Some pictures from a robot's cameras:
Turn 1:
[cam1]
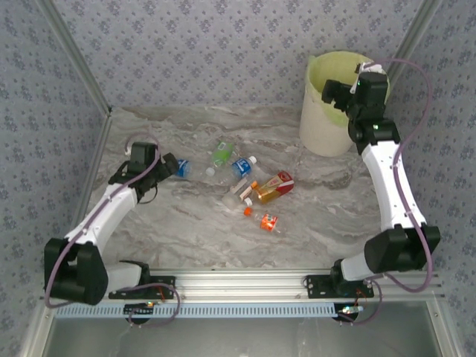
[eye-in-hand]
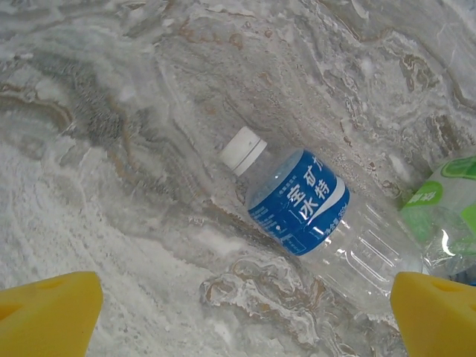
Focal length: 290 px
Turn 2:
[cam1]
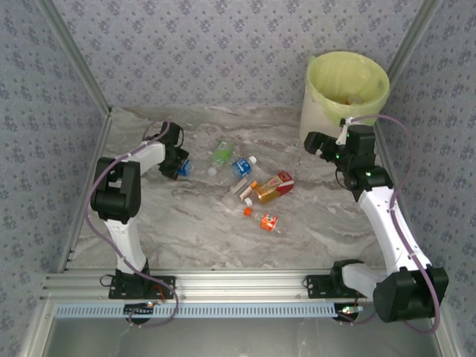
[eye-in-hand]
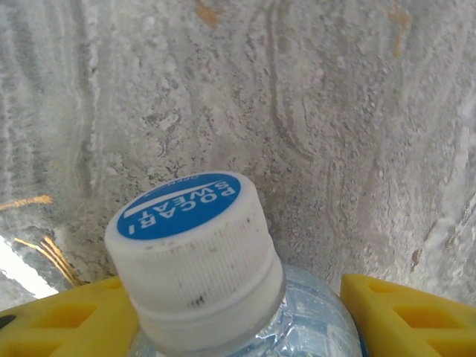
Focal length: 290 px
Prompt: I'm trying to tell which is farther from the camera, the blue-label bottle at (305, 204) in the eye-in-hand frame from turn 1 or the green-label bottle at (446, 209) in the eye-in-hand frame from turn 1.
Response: The green-label bottle.

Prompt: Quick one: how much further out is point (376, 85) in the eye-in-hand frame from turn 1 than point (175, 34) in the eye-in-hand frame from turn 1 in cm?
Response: Roughly 5.3 cm.

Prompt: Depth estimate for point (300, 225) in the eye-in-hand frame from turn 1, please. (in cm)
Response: Roughly 18.6 cm.

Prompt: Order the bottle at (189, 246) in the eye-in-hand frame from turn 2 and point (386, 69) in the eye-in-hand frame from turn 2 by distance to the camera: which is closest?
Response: The bottle at (189, 246) in the eye-in-hand frame from turn 2.

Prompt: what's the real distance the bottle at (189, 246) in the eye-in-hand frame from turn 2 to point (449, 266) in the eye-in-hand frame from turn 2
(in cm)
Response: Roughly 14.6 cm.

